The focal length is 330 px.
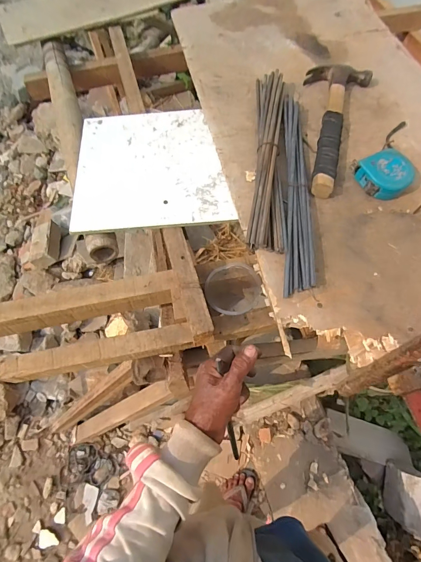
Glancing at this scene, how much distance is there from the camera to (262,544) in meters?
0.471

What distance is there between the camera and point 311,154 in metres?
0.600

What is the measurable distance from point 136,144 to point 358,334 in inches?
20.59

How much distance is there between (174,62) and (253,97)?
0.389 metres

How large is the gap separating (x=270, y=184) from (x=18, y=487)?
4.642ft

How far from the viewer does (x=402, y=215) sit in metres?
0.533

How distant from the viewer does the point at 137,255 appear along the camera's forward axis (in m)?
1.580

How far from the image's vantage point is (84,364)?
20.14 inches

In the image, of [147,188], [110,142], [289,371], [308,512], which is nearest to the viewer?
[147,188]

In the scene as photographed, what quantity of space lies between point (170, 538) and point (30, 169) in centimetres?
221.9

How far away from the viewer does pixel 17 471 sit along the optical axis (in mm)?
1245

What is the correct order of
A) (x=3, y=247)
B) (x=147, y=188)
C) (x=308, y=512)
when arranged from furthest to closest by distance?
1. (x=3, y=247)
2. (x=308, y=512)
3. (x=147, y=188)

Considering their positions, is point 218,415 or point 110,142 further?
point 110,142

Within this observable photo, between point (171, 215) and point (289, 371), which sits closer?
point (171, 215)

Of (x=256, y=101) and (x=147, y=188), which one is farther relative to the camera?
(x=256, y=101)

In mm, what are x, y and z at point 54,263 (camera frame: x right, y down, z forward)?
(-760, -84, 1601)

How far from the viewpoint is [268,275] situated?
1.624 feet

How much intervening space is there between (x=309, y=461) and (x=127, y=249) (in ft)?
3.899

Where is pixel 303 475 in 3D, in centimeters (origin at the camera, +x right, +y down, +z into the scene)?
(35.1, 73.0, 123.6)

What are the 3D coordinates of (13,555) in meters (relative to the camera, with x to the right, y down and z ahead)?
(-0.680, 0.945, 1.136)

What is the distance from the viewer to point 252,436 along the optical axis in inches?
50.98

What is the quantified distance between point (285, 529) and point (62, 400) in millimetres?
1123

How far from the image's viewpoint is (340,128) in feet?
1.957
